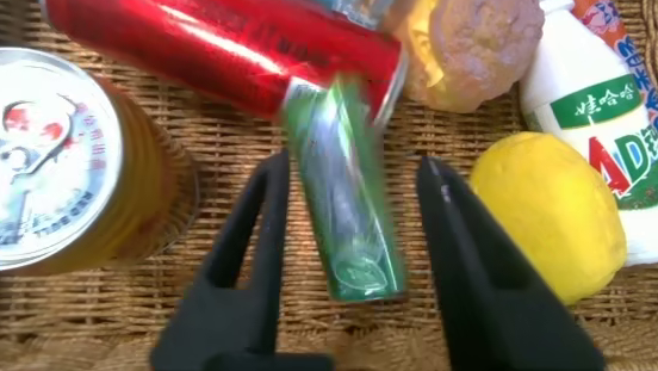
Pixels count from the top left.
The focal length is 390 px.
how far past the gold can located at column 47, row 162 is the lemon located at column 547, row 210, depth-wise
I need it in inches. 2.3 inches farther.
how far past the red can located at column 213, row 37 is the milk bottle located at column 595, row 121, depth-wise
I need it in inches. 1.4 inches farther.
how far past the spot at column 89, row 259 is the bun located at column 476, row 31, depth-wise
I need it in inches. 2.4 inches farther.
